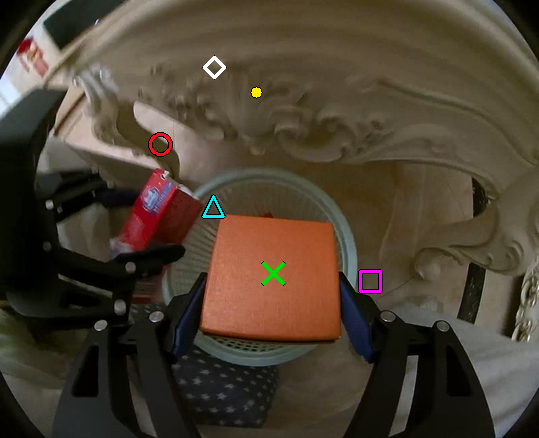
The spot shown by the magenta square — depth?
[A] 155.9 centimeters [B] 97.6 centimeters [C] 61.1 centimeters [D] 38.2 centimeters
D
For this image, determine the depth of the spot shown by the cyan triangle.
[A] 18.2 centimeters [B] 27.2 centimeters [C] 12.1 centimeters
B
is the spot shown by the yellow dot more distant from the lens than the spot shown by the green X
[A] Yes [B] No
A
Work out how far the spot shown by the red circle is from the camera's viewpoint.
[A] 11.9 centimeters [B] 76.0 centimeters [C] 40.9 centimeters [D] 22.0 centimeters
C
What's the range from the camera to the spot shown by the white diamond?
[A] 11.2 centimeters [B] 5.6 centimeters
A
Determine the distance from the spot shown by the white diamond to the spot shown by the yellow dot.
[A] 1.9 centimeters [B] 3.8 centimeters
B
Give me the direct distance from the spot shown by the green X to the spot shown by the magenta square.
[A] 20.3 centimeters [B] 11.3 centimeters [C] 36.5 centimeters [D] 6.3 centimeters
C
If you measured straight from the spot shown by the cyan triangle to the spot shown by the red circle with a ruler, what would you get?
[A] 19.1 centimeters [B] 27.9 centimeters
B
